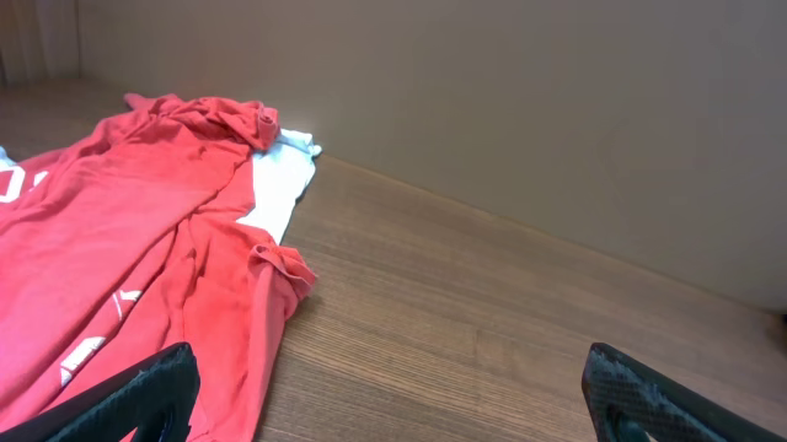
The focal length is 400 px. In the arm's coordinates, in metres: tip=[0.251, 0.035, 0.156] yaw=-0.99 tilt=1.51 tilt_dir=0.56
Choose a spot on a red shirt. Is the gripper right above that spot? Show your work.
Red shirt: pixel (124, 247)
Going straight down, the gripper lands: below the image
Offset right in the image ≈ -0.158 m
Offset up in the image ≈ 0.172 m
Image right, in the arm's axes = (cos(yaw), sin(yaw)) = (cos(-0.99), sin(-0.99)) = (0.549, -0.836)
Image up, in the arm's axes = (-sin(yaw), cos(yaw)) = (0.836, 0.549)
Move = offset right · image right + offset up · image up = -0.158 · (0.549, -0.836) + 0.172 · (0.836, 0.549) = (0.057, 0.227) m
Goal = tip + move = (0.251, 0.035) + (0.057, 0.227) = (0.308, 0.262) m
Length of the move = √(0.057² + 0.227²) = 0.234 m
Lined up (within 0.02 m)? 0.234 ≥ 0.02, so no
